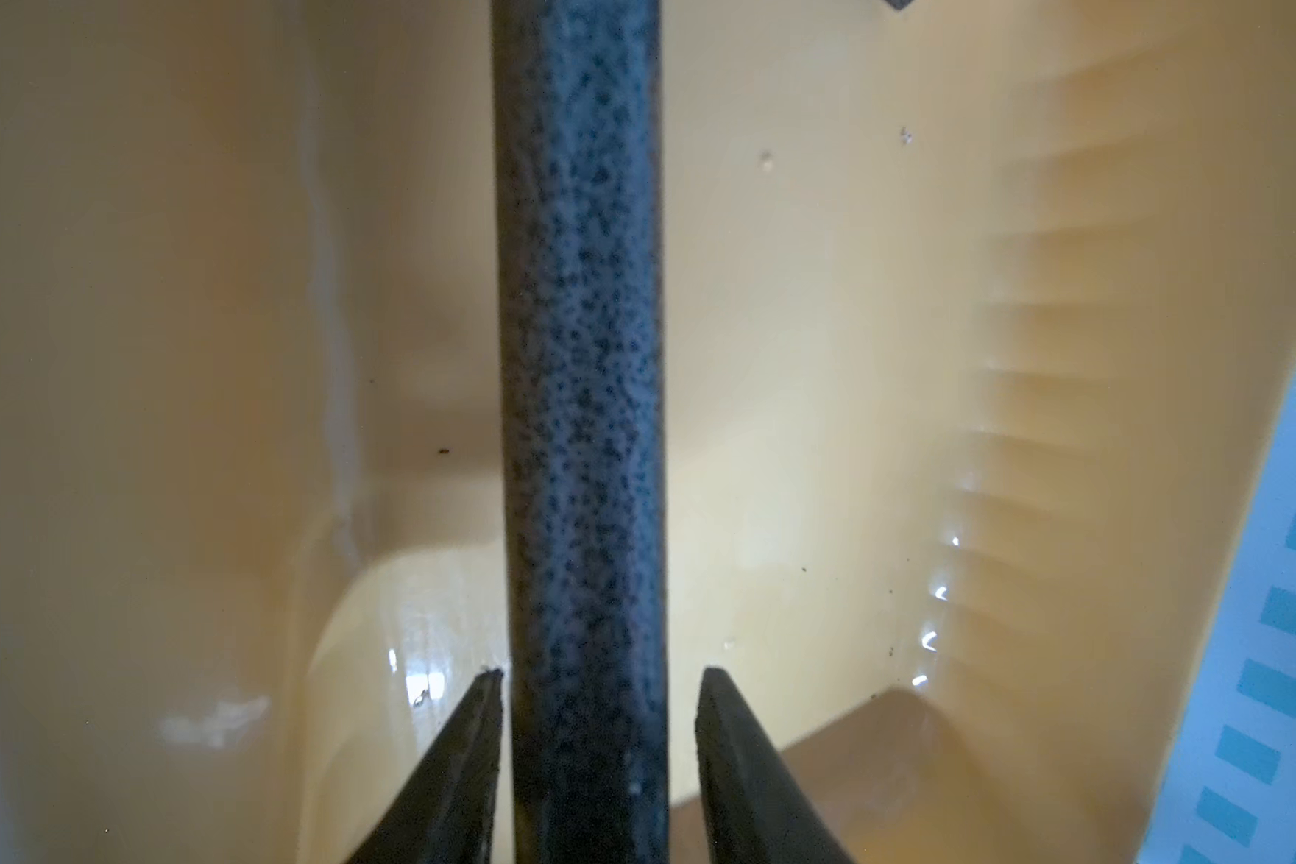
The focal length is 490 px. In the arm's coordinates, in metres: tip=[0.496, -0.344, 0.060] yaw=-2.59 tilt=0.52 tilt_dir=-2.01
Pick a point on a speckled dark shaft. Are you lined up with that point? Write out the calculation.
Speckled dark shaft: at (572, 811)
Spot straight below the gripper: (594, 710)
Gap right in the image ≈ -0.015 m
Gap up in the image ≈ 0.010 m, ignoring height (the point only appears below the landing spot because of the viewpoint)
Image right, in the arm's axes = (cos(yaw), sin(yaw)) = (cos(-2.59), sin(-2.59)) = (-0.852, -0.524)
Image up, in the arm's axes = (-sin(yaw), cos(yaw)) = (0.524, -0.852)
Move = gap right · image right + gap up · image up = -0.015 · (-0.852, -0.524) + 0.010 · (0.524, -0.852) = (0.018, -0.001) m
Goal = tip + move = (0.496, -0.344) + (0.018, -0.001) = (0.514, -0.345) m
Length of the move = √(0.018² + (-0.001)²) = 0.018 m
Lined up (within 0.02 m)? 0.018 < 0.02, so yes
